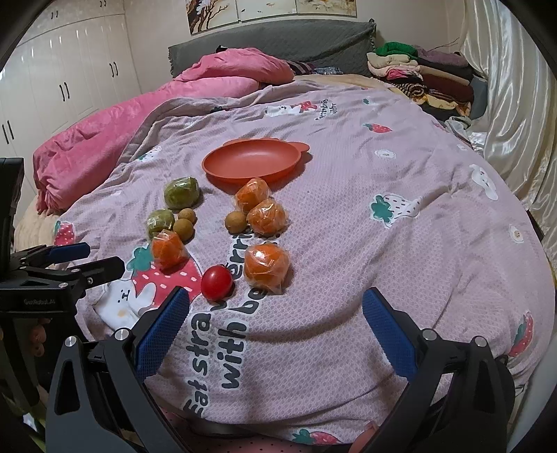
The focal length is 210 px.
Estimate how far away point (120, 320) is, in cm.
17.9
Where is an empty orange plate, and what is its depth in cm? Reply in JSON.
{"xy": [254, 164], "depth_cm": 32.8}
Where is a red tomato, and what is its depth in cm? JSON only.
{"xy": [217, 282], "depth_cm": 17.7}
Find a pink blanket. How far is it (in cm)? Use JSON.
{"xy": [139, 125], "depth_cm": 42.6}
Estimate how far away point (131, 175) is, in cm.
37.5
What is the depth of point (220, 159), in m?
0.344
